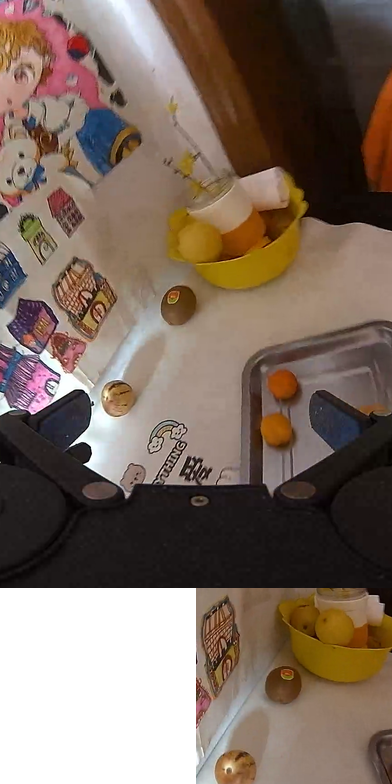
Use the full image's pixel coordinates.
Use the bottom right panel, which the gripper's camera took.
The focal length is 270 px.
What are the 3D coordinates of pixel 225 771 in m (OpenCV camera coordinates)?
(-0.075, 0.092, 0.279)

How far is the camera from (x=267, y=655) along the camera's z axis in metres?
0.47

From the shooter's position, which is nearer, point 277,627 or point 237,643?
point 237,643

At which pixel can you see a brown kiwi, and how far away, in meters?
(283, 684), 0.398 meters

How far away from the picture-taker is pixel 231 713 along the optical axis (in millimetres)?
365

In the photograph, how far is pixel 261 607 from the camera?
0.40 metres

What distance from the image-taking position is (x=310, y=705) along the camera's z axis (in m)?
0.42

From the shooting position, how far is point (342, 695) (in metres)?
0.45

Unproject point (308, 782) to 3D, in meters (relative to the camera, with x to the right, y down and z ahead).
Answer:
(0.019, 0.116, 0.316)

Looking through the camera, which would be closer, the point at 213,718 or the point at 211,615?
the point at 211,615

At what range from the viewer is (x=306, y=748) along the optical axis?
14.06 inches

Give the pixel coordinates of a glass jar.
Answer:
[341,598]

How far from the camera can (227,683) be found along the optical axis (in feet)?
1.07

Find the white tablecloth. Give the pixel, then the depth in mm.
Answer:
(317, 737), 373 mm

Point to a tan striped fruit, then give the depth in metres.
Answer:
(235,770), 0.278 metres

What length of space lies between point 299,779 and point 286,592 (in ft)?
1.08

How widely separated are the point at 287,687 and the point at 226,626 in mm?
138

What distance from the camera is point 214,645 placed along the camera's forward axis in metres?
0.28

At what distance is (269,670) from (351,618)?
0.17 m

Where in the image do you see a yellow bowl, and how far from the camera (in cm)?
[338, 652], 39.2 cm

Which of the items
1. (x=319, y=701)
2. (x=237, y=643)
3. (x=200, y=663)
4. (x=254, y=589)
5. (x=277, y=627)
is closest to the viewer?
(x=200, y=663)

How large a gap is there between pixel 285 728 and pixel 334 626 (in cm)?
16.0
